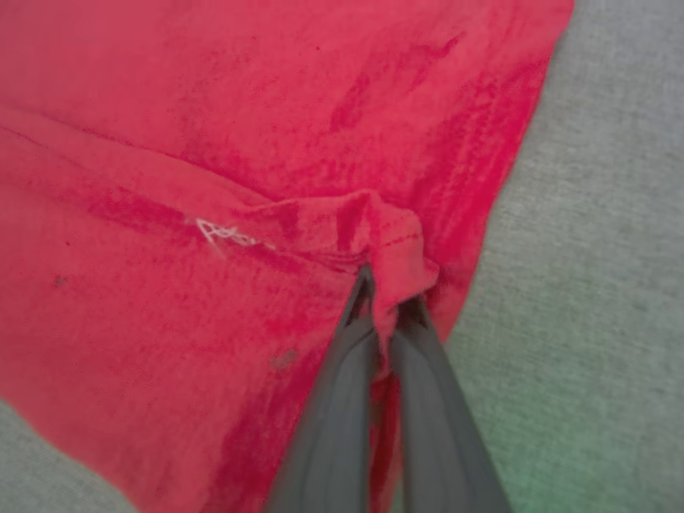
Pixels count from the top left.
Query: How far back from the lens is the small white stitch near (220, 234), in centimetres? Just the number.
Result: 11
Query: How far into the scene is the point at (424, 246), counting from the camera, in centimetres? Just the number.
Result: 10
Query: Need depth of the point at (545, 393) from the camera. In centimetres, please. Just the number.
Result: 8
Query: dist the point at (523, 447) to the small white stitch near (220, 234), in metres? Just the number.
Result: 0.10
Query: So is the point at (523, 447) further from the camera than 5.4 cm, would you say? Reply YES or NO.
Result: YES
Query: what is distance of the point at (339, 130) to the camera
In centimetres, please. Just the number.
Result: 11
